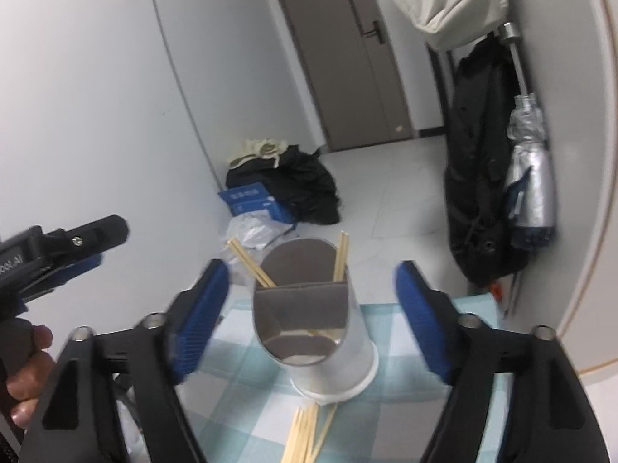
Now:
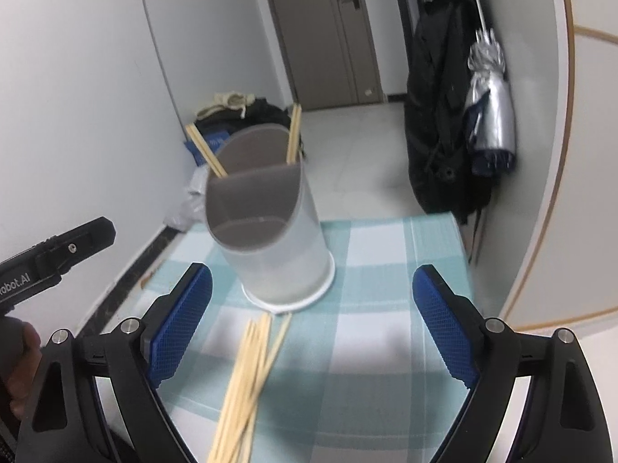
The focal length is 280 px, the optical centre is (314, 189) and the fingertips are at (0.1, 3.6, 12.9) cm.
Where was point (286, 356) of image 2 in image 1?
[332, 443]
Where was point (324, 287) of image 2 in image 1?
[368, 377]
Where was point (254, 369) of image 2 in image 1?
[303, 455]
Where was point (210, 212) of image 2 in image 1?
[257, 316]
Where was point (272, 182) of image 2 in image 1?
[321, 296]
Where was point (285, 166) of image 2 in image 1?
[332, 284]
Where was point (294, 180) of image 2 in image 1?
[341, 296]
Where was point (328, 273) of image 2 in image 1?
[372, 366]
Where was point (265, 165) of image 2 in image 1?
[311, 281]
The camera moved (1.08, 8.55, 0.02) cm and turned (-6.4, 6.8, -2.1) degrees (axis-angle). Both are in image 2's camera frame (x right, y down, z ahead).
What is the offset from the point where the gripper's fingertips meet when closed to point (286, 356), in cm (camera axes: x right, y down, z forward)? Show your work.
Same point in image 1: (332, 443)
Lens distortion: too large to triangulate
Depth ≈ 24.1 cm
Right of the camera ≈ -2.8 cm
Down from the camera ≈ 16.6 cm
From the fingertips = (right, down, depth) − fingertips = (-2.8, 16.6, 24.1) − (0.1, 3.6, 12.9) = (-2.9, 13.0, 11.2) cm
Between the fingers? no
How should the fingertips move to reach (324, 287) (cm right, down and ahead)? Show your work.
Same point in image 1: (368, 377)
Lens distortion: too large to triangulate
Depth ≈ 29.7 cm
Right of the camera ≈ 1.2 cm
Down from the camera ≈ 10.8 cm
From the fingertips = (right, down, depth) − fingertips = (1.2, 10.8, 29.7) − (0.1, 3.6, 12.9) = (1.1, 7.2, 16.8) cm
Between the fingers? no
